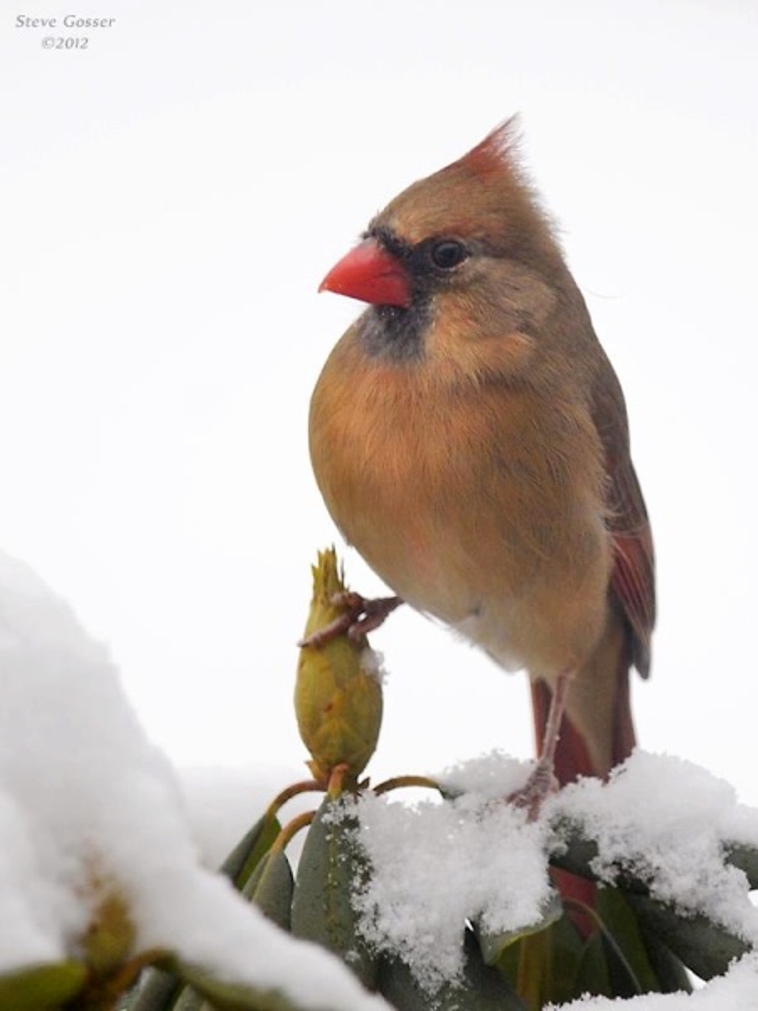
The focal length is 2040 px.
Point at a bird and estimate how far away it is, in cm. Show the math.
Position in the image: (491, 452)
Opposite edges: (415, 184), (581, 775)
Size in pixels = sqrt((581 - 415)^2 + (775 - 184)^2) = 614 px
Actual size: about 13.0 cm
Distance from the camera = focal length * actual size / size in pixels = 2040 * 13.0 / 614 = 43.2 cm
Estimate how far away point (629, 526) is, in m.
0.472
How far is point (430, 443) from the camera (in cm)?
41.2
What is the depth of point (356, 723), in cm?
33.3
